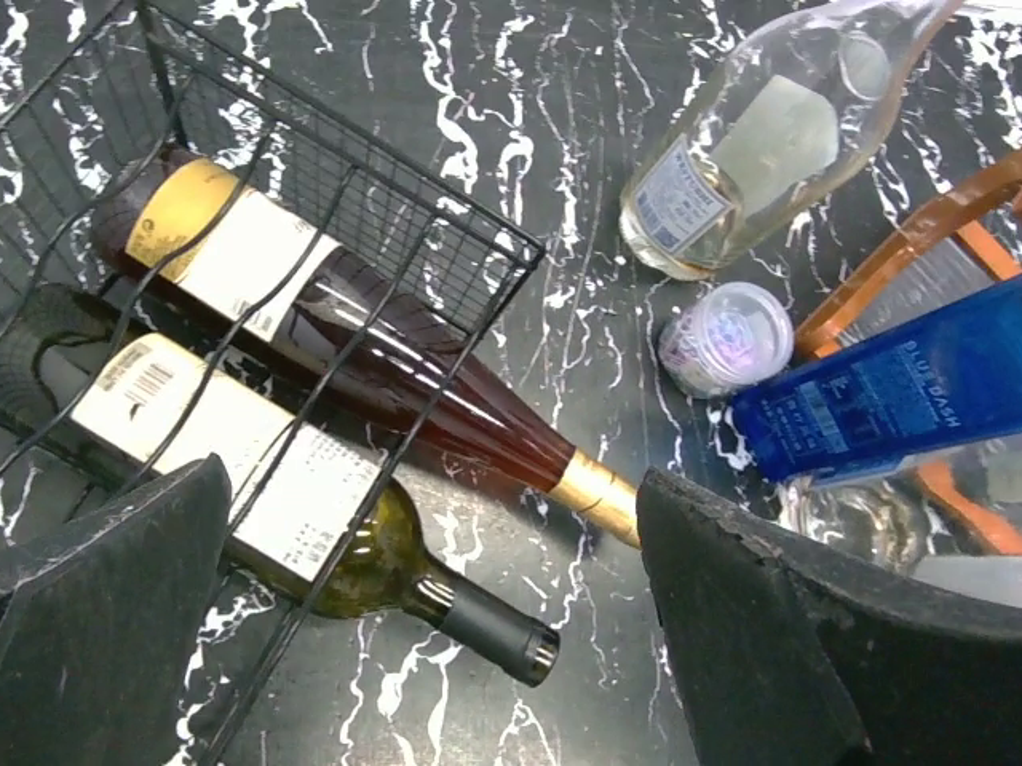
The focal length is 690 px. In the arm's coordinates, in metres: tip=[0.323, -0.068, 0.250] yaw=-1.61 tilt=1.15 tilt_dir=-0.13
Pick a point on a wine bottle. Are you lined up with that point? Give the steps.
Wine bottle: at (486, 426)
Where the gripper would land if lowered vertically: (358, 523)
Offset right in the picture ≈ 0.064 m
Offset up in the picture ≈ 0.050 m
Picture right, in the arm's axes = (cos(yaw), sin(yaw)) = (cos(-1.61), sin(-1.61)) = (-0.039, -0.999)
Picture up, in the arm's axes = (-sin(yaw), cos(yaw)) = (0.999, -0.039)
Move = offset right * picture right + offset up * picture up = 0.064 * (-0.039, -0.999) + 0.050 * (0.999, -0.039) = (0.047, -0.066) m
New position = tip + move = (0.323, -0.068) + (0.047, -0.066) = (0.370, -0.134) m
Length of the move = sqrt(0.047^2 + (-0.066)^2) = 0.081 m
Lined up (within 0.02 m)? 0.081 >= 0.02, so no
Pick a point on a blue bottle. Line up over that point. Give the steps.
Blue bottle: at (1002, 366)
Where the gripper would land if lowered vertically: (358, 523)
Offset right in the picture ≈ 0.250 m
Offset up in the picture ≈ 0.060 m
Picture right, in the arm's axes = (cos(yaw), sin(yaw)) = (cos(-1.61), sin(-1.61)) = (-0.039, -0.999)
Picture up, in the arm's axes = (-sin(yaw), cos(yaw)) = (0.999, -0.039)
Move = offset right * picture right + offset up * picture up = 0.250 * (-0.039, -0.999) + 0.060 * (0.999, -0.039) = (0.050, -0.252) m
New position = tip + move = (0.323, -0.068) + (0.050, -0.252) = (0.373, -0.320) m
Length of the move = sqrt(0.050^2 + (-0.252)^2) = 0.257 m
Lined up before moving (within 0.02 m)? 0.257 >= 0.02, so no
